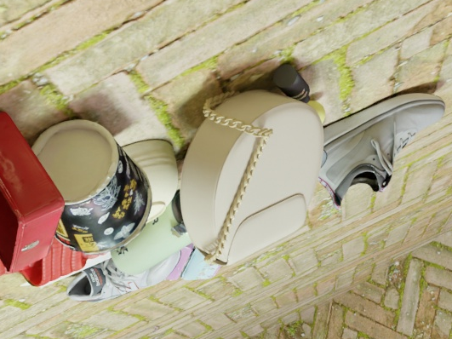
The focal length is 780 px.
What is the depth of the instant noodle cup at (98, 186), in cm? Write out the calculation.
Opposite edges: (76, 119), (113, 249)
Actual size across the line of sight ≈ 15.4 cm
Size in pixels = √((113 - 76)² + (249 - 119)²) = 135 px
Depth = focal length · actual size / size in pixels = 780 · 15.4 / 135 = 89.0 cm
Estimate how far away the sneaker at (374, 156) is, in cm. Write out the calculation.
Opposite edges: (319, 171), (442, 116)
Actual size across the line of sight ≈ 21.9 cm
Size in pixels = √((442 - 319)² + (171 - 116)²) = 135 px
Depth = focal length · actual size / size in pixels = 780 · 21.9 / 135 = 126.5 cm
